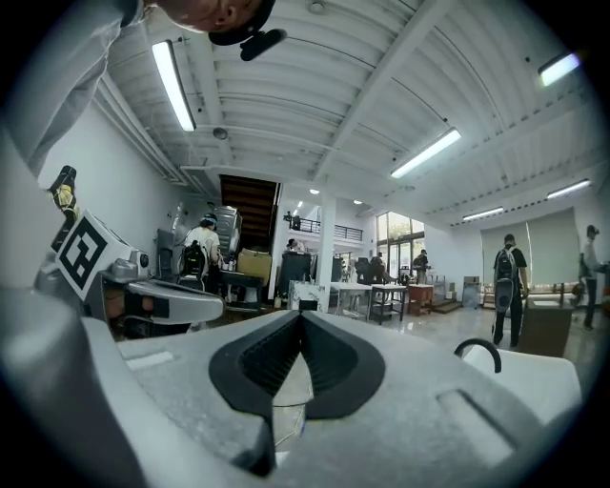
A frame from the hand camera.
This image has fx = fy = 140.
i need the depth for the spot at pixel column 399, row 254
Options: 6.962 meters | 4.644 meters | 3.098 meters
4.644 meters
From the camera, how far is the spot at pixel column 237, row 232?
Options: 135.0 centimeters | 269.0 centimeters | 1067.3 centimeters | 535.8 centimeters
269.0 centimeters
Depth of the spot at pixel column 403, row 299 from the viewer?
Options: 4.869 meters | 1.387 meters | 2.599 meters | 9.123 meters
2.599 meters
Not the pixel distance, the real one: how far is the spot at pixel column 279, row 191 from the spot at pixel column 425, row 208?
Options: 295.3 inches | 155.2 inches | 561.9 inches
155.2 inches
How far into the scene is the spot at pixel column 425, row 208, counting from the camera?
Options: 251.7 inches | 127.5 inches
127.5 inches
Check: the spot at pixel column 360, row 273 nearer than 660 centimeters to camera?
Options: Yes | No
Yes
